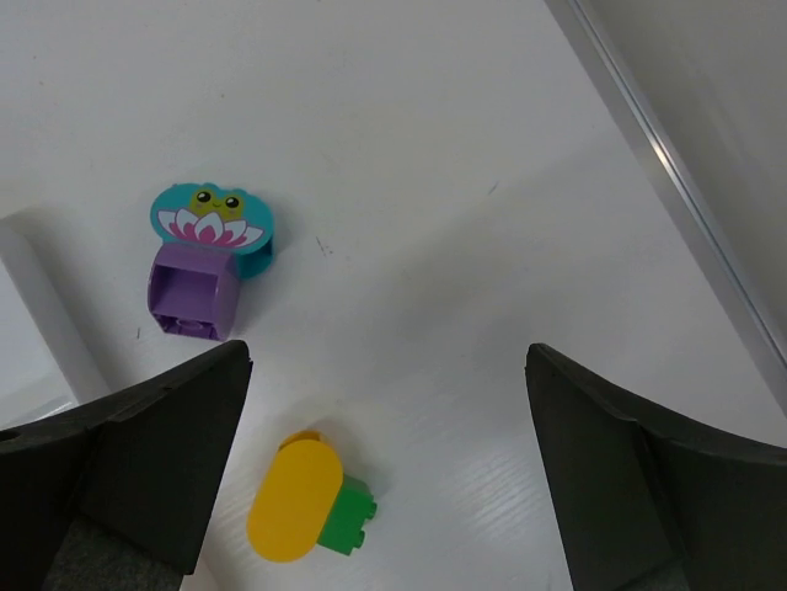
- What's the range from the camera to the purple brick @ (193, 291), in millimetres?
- 233 millimetres
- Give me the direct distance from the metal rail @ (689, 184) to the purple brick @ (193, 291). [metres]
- 0.362 metres
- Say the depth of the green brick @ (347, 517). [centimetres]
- 25.3 centimetres
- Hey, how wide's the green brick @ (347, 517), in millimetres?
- 20 millimetres
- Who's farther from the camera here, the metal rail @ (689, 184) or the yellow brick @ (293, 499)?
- the metal rail
